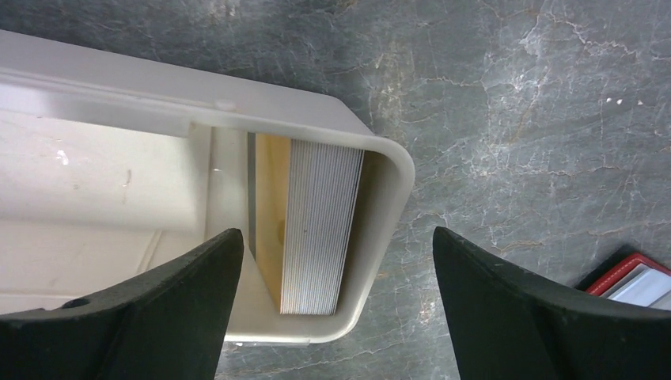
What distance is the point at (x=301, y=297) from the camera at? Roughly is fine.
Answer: Maybe 14 cm.
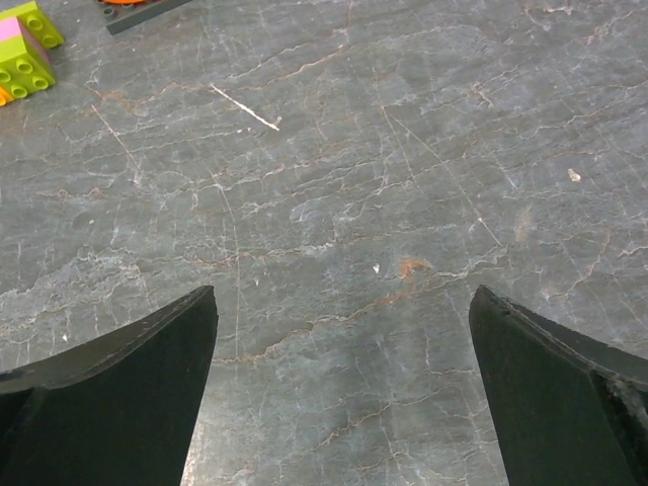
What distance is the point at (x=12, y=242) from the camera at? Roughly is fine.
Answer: Maybe 29 cm.
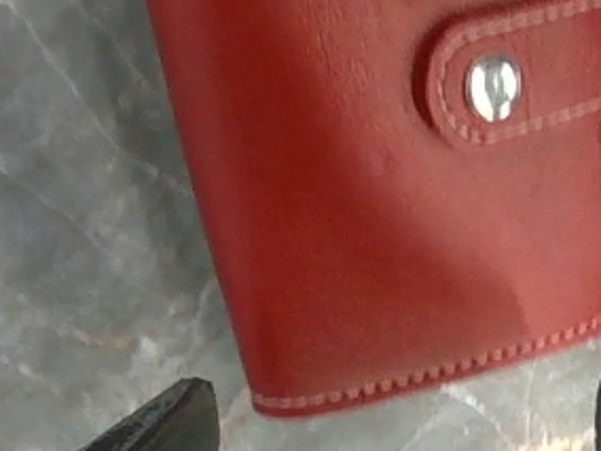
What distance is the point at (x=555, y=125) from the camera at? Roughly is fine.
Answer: Maybe 15 cm.
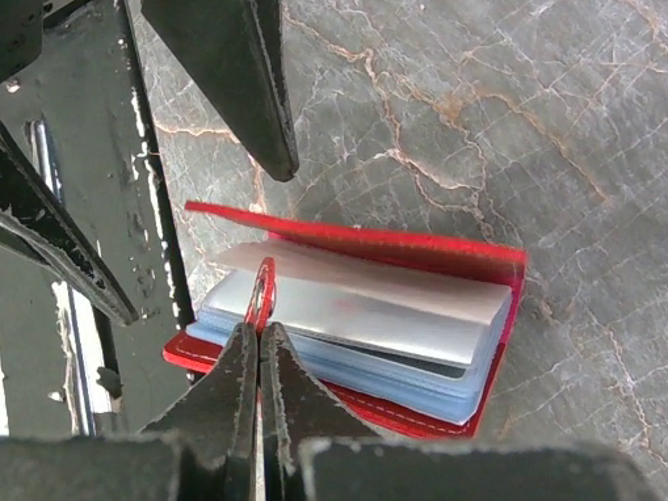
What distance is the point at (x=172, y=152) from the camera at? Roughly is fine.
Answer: Maybe 28 cm.
